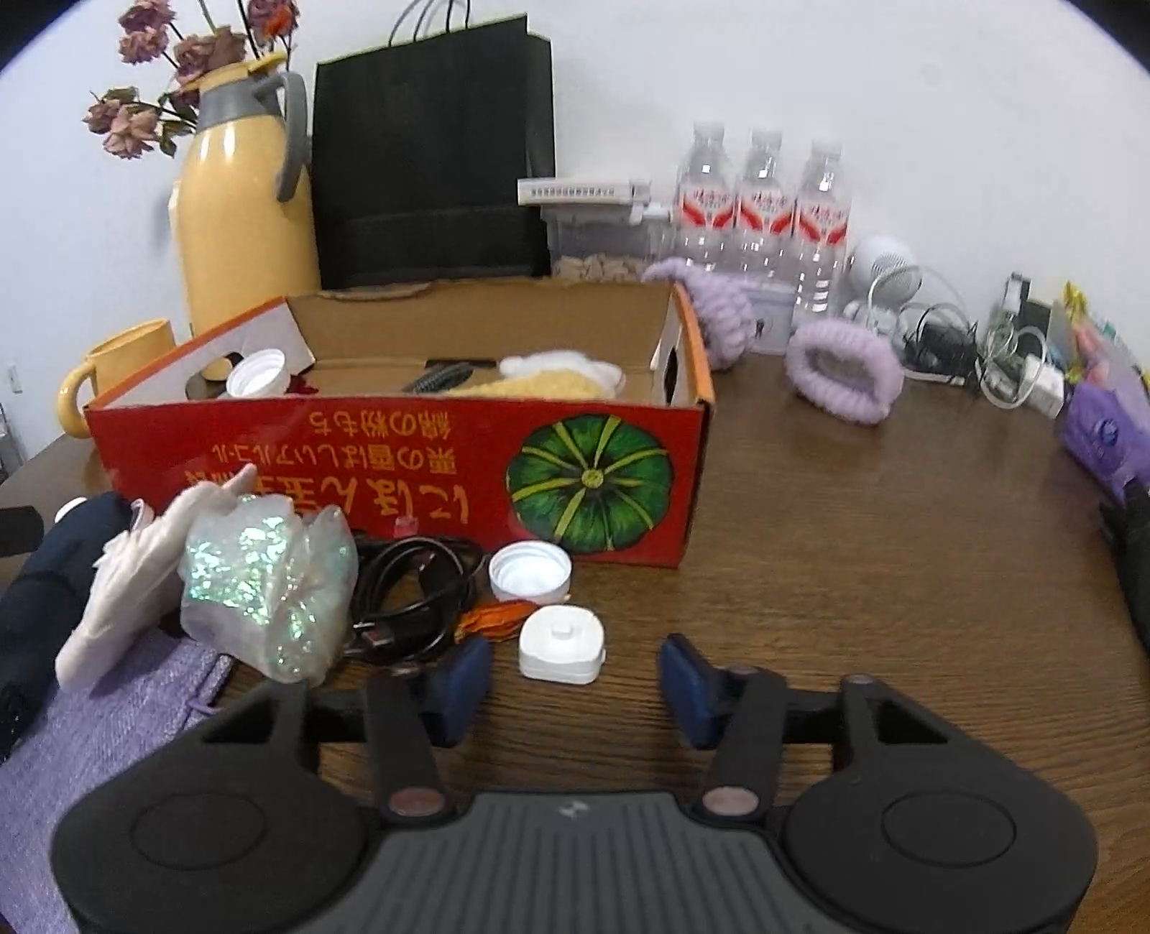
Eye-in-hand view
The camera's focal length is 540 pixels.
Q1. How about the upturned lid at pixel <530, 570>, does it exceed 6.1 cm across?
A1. no

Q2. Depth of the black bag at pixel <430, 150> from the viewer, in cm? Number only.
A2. 41.4

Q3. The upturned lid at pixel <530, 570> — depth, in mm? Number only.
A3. 194

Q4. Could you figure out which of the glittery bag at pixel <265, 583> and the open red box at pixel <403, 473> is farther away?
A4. open red box

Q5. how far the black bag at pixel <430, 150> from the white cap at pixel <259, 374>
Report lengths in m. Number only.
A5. 0.310

